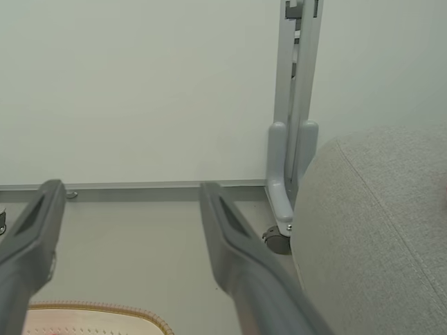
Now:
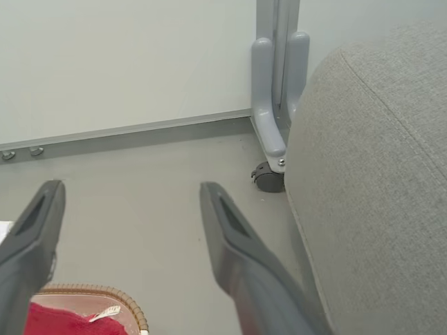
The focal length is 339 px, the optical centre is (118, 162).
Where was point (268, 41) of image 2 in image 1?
[283, 124]
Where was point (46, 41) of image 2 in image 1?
[99, 104]
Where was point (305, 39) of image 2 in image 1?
[314, 127]
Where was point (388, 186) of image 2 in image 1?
[361, 237]
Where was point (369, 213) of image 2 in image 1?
[348, 257]
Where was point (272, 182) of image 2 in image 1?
[281, 244]
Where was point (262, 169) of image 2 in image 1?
[272, 232]
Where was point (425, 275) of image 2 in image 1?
[380, 297]
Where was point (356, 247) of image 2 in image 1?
[338, 284]
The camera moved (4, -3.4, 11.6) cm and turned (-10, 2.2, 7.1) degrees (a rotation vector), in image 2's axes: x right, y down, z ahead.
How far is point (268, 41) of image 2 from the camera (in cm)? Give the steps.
Same point in image 1: (283, 124)
Lens distortion: small
With the camera's turn undone = (283, 124) rotated by (10, -2.2, -7.1) degrees = (264, 43)
Shift in x = 264 − 268 = -4 px, too small to triangulate
Depth ≈ 64.8 cm
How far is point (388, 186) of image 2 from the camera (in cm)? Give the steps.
Same point in image 1: (361, 237)
Lens distortion: too large to triangulate
Depth ≈ 25.7 cm
